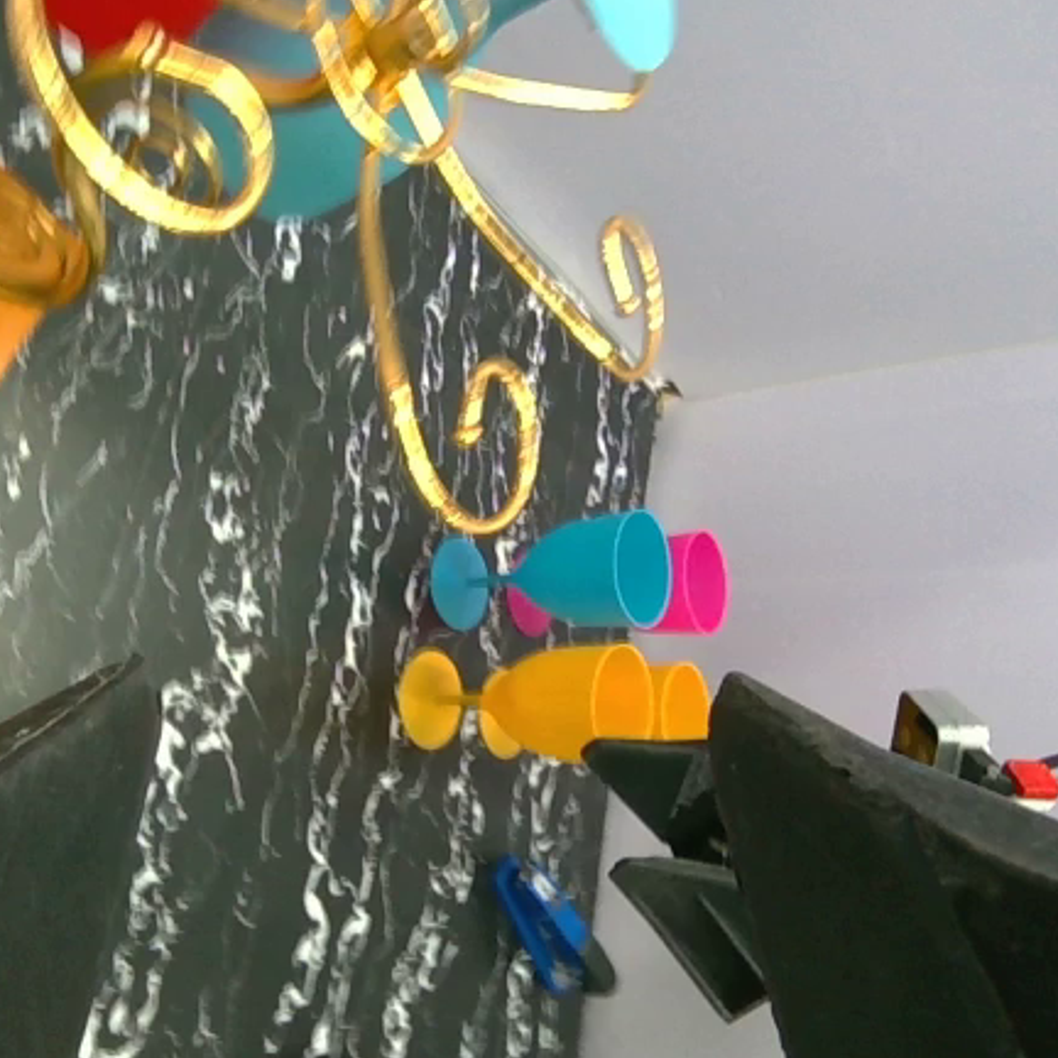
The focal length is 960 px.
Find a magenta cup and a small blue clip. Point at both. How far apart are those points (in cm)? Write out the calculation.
Magenta cup: pixel (699, 596), depth: about 76.7 cm
Small blue clip: pixel (569, 961), depth: about 80.9 cm
Offset in the image plane: about 32.5 cm
Depth offset = 80.9 - 76.7 = 4.2 cm
Total distance = sqrt(offset in the image plane^2 + depth offset^2) = sqrt(32.5^2 + 4.2^2) = 32.8 cm
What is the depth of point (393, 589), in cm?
71.2
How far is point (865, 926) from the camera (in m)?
0.094
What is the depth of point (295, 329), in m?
0.651
